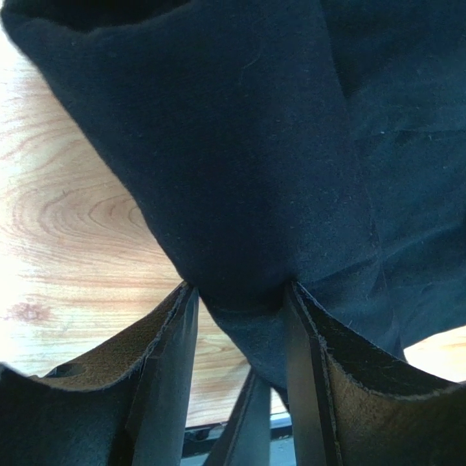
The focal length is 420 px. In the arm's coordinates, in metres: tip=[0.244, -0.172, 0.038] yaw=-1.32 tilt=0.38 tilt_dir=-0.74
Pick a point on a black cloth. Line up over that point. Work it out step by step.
Black cloth: at (343, 143)
Spot straight below the gripper: (237, 283)
Error right in the picture ≈ 0.041 m
Error up in the picture ≈ 0.045 m
Picture right, in the arm's axes = (cos(yaw), sin(yaw)) = (cos(-1.32), sin(-1.32)) = (0.248, -0.969)
Picture up, in the arm's axes = (-sin(yaw), cos(yaw)) = (0.969, 0.248)
Move = error right · picture right + error up · picture up = 0.041 · (0.248, -0.969) + 0.045 · (0.969, 0.248) = (0.054, -0.029) m
Target = tip + move = (0.244, -0.172) + (0.054, -0.029) = (0.298, -0.201) m
Length of the move = √(0.054² + (-0.029)²) = 0.061 m
Already lined up (within 0.02 m)? 0.061 ≥ 0.02, so no
